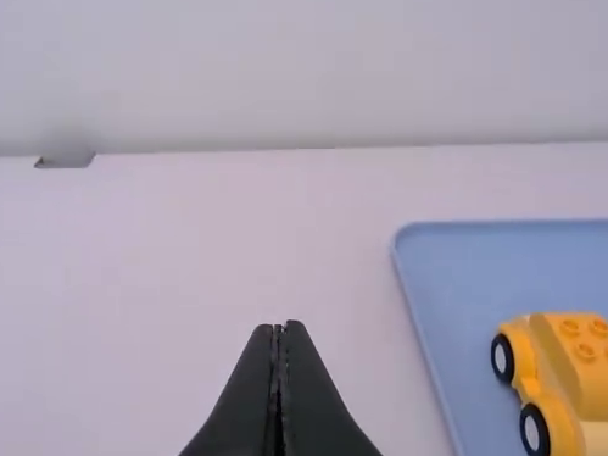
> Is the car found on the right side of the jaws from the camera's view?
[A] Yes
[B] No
A
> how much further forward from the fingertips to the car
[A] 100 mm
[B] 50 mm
A
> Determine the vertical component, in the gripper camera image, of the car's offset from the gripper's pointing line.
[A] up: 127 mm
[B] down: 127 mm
B
